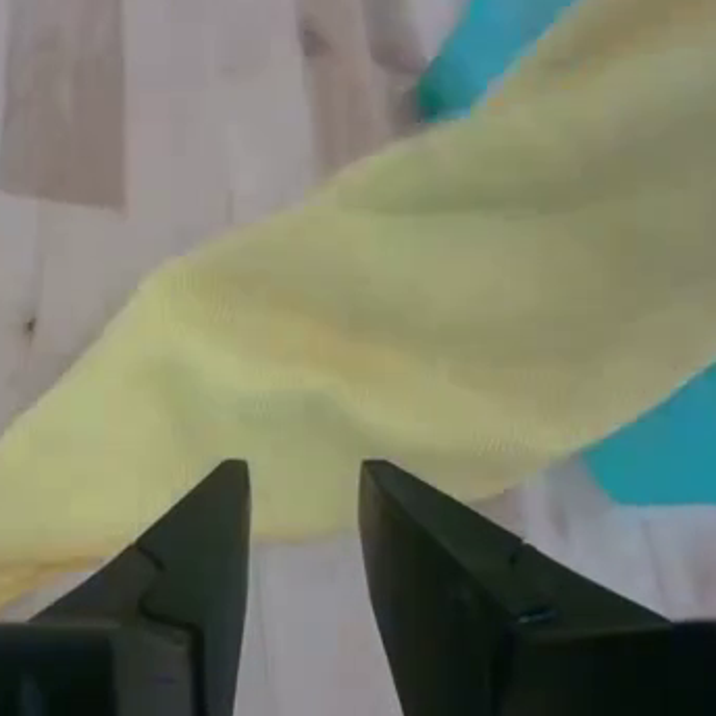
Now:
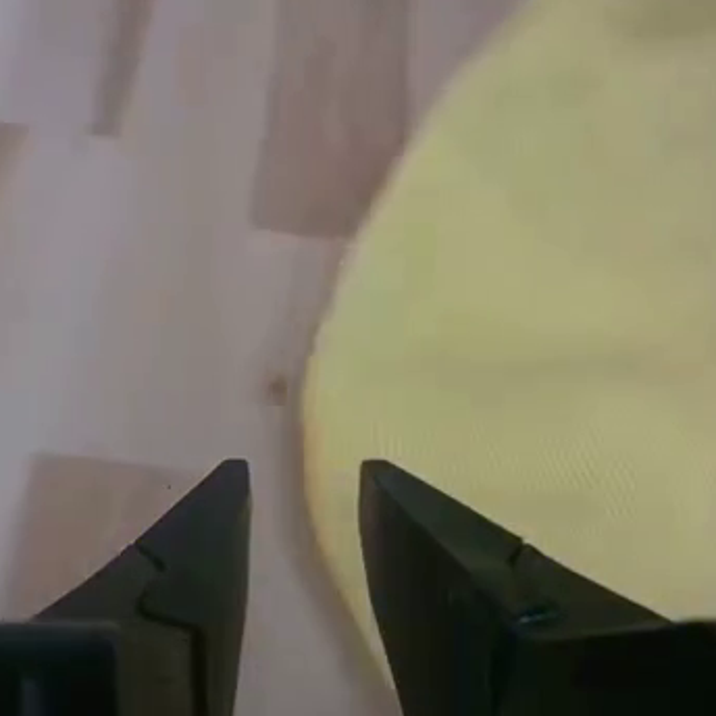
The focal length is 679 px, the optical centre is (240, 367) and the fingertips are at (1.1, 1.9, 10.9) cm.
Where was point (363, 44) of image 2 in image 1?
[85, 30]
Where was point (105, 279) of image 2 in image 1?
out of view
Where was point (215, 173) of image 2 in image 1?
out of view
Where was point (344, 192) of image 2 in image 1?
[77, 162]
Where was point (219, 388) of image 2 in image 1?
out of view
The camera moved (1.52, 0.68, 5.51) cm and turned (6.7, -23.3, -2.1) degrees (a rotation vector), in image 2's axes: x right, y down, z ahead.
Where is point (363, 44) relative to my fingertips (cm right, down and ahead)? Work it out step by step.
Same point in image 1: (85, 30)
Lens distortion: small
Without the rotation = (85, 30) rotated by (-6.7, 23.3, 2.1) degrees = (377, 126)
Shift in y = 126 - 44 = 82 px
Pixels from centre = 126 - 367 = -241 px
Depth = (focal length · move down - pixels from centre · move ahead) / shift = (679 · 0.68 - (-241) · 5.51) / 82 = (461.72 - (-1327.91)) / 82 = 1789.63 / 82 = 21.8 cm
Right of the camera = (x - centre x) · depth / focal length = (363 - 240) · 21.8 / 679 = 3.9 cm
Down from the camera = (y - centre y) · depth / focal length = (44 - 367) · 21.8 / 679 = -10.4 cm
From the fingertips = (right, down, depth) - fingertips = (3.9, -10.4, 21.8) - (1.1, 1.9, 10.9) = (2.8, -12.3, 10.9) cm
Between the fingers? no
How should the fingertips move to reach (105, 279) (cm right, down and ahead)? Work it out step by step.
Same point in image 1: out of view, so can't triangulate
Depth ≈ 18.3 cm
Right of the camera = (x - centre x) · depth / focal length = (105 - 240) · 18.3 / 679 = -3.6 cm
Down from the camera = (y - centre y) · depth / focal length = (279 - 367) · 18.3 / 679 = -2.4 cm
From the fingertips = (right, down, depth) - fingertips = (-3.6, -2.4, 18.3) - (1.1, 1.9, 10.9) = (-4.7, -4.3, 7.4) cm
Between the fingers? no
